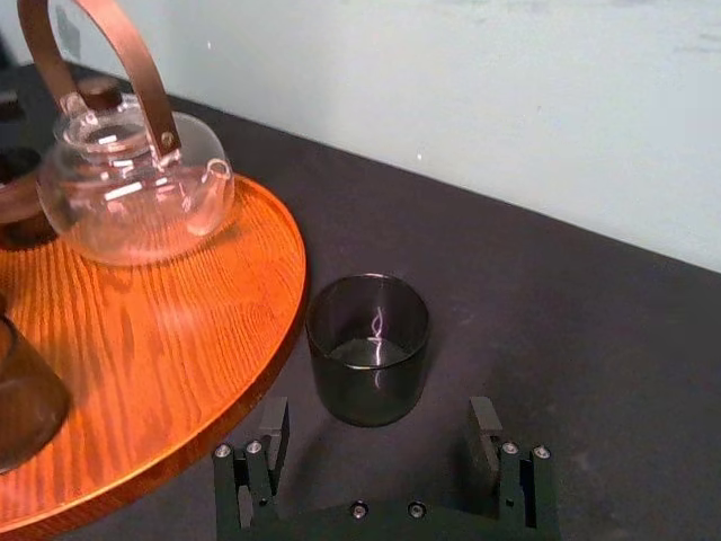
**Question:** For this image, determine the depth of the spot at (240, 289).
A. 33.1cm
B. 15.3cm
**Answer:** A

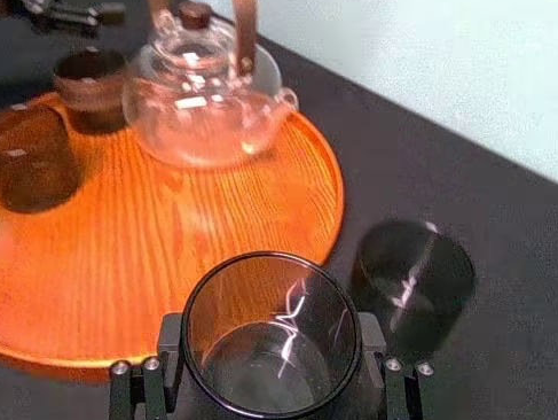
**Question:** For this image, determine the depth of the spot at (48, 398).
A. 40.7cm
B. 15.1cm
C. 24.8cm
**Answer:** C

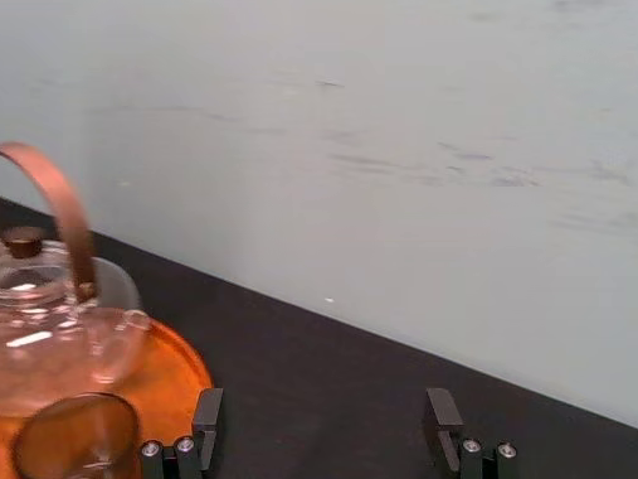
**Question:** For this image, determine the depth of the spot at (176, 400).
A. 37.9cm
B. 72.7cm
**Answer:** A

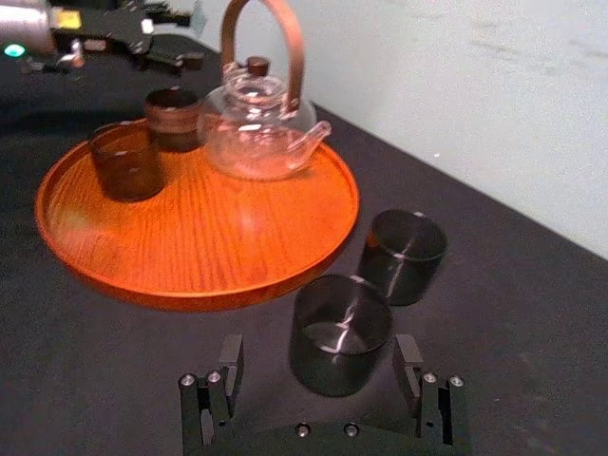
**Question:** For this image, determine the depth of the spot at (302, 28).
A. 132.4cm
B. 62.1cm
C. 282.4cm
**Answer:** B

